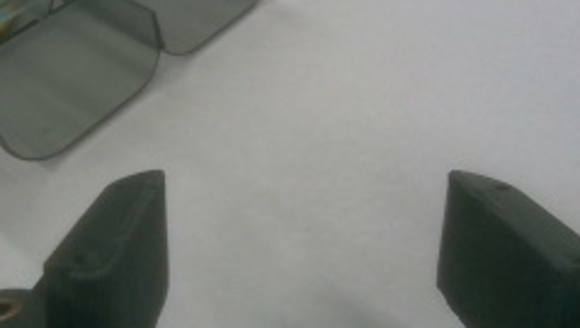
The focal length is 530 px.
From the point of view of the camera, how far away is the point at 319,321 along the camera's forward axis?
0.430 feet

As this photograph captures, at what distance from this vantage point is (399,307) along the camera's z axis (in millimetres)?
133

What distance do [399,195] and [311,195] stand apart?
25 millimetres

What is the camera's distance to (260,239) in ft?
0.477

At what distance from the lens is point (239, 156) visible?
16.4 cm

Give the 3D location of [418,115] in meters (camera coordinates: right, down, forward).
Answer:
(0.041, -0.016, 0.174)

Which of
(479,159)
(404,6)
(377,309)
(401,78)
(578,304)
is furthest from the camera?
(404,6)

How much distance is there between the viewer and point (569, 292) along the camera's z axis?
0.068m

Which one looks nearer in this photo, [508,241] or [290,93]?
[508,241]

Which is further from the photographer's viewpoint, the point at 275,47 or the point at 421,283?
the point at 275,47

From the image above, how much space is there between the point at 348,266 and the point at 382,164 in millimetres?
36

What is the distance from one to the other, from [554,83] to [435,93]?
0.041 metres

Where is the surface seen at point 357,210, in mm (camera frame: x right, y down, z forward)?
(19, 13, 151)

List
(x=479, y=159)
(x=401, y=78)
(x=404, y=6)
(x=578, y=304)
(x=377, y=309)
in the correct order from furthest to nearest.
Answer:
1. (x=404, y=6)
2. (x=401, y=78)
3. (x=479, y=159)
4. (x=377, y=309)
5. (x=578, y=304)

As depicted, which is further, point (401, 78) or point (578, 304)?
point (401, 78)

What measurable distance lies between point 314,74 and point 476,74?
5.6 cm

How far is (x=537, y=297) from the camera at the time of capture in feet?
0.237

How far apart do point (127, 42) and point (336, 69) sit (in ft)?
0.235

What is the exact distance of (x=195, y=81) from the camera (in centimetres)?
18.5

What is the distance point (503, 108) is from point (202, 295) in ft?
0.371

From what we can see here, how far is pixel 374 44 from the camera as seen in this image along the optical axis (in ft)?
0.643

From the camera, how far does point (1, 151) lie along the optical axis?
0.546ft

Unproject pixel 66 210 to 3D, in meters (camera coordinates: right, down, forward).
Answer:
(-0.066, 0.014, 0.152)
